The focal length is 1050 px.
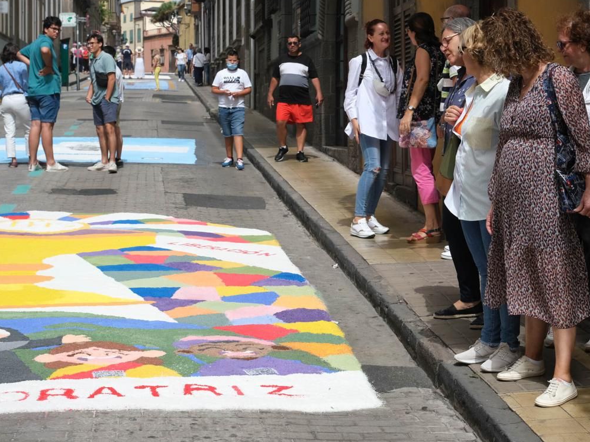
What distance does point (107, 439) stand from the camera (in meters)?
4.65

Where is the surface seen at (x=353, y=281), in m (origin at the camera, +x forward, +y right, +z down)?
(8.28, 0.46, 0.48)

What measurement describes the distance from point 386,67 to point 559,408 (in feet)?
16.2

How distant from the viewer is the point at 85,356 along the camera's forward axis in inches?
234

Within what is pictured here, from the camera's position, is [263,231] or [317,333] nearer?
[317,333]

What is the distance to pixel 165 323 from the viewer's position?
22.4 ft

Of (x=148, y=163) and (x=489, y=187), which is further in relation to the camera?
(x=148, y=163)

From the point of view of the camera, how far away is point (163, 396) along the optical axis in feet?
17.3

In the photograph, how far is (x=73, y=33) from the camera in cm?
7270

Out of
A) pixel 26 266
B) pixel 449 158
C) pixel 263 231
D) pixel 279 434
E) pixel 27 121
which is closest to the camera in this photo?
pixel 279 434

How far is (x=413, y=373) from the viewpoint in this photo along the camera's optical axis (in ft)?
19.5

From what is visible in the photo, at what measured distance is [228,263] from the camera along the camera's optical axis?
886 cm

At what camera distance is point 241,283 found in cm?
809

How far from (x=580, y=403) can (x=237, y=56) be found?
11.4 metres

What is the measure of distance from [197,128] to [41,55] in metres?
8.67

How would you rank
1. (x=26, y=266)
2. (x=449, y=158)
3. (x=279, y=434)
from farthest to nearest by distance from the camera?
(x=26, y=266) > (x=449, y=158) > (x=279, y=434)

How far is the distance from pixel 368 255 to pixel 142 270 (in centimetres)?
186

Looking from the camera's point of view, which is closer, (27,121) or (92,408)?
(92,408)

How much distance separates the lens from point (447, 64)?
8.12 m

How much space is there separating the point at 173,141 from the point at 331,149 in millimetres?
3991

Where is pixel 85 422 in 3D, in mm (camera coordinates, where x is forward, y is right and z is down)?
(4855, -971, 936)

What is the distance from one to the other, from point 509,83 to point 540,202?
2.54 feet

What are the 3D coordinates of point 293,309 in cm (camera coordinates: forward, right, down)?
(734, -1, 62)
